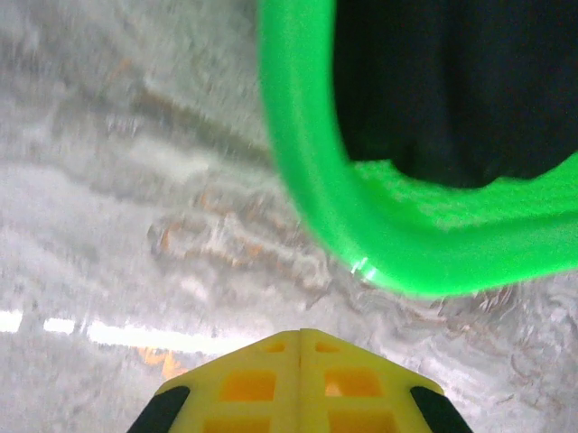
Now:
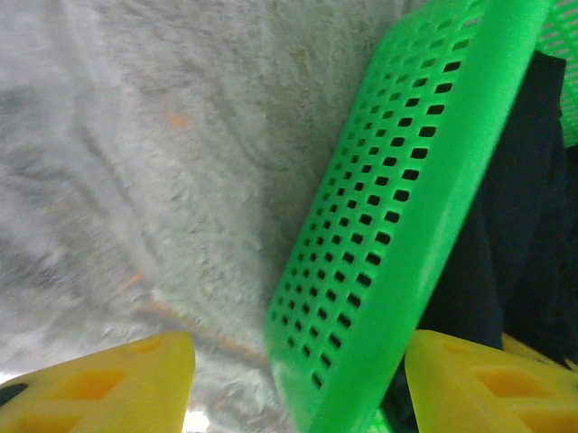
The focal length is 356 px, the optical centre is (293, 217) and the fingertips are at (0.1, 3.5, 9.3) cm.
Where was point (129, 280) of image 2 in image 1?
[117, 66]
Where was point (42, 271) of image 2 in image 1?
[28, 53]
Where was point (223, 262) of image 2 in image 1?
[212, 43]
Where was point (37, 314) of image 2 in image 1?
[38, 103]
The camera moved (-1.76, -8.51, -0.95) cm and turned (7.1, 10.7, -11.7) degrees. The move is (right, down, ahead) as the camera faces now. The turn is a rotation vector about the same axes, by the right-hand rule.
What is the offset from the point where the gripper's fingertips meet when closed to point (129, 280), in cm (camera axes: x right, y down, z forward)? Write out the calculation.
Match in image 1: (117, 66)
Lens distortion: small
Without the rotation = (117, 66) rotated by (-7.1, -10.7, 11.7) degrees = (71, 62)
Shift in y = 62 − 280 = -218 px
Pixels from centre = 62 − 217 = -155 px
Depth = (focal length × move down − pixels from centre × move ahead) / shift = (356 × (-8.51) − (-155) × (-0.95)) / (-218) = (-3029.56 − 147.25) / (-218) = -3176.81 / (-218) = 14.6 cm
Right of the camera = (x − centre x) × depth / focal length = (129 − 293) × 14.6 / 356 = -6.7 cm
Down from the camera = (y − centre y) × depth / focal length = (280 − 217) × 14.6 / 356 = 2.6 cm
Offset = (right, down, depth) − fingertips = (-6.7, 2.6, 14.6) − (0.1, 3.5, 9.3) = (-6.8, -0.9, 5.3) cm
Between the fingers? no
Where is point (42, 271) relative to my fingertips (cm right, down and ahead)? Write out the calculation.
Match in image 1: (28, 53)
Lens distortion: small
Without the rotation = (28, 53) rotated by (-7.1, -10.7, 11.7) degrees = (-29, 21)
Shift in y = 21 − 271 = -250 px
Pixels from centre = 21 − 217 = -196 px
Depth = (focal length × move down − pixels from centre × move ahead) / shift = (356 × (-8.51) − (-196) × (-0.95)) / (-250) = (-3029.56 − 186.2) / (-250) = -3215.76 / (-250) = 12.9 cm
Right of the camera = (x − centre x) × depth / focal length = (42 − 293) × 12.9 / 356 = -9.1 cm
Down from the camera = (y − centre y) × depth / focal length = (271 − 217) × 12.9 / 356 = 2.0 cm
Offset = (right, down, depth) − fingertips = (-9.1, 2.0, 12.9) − (0.1, 3.5, 9.3) = (-9.2, -1.5, 3.6) cm
Between the fingers? no
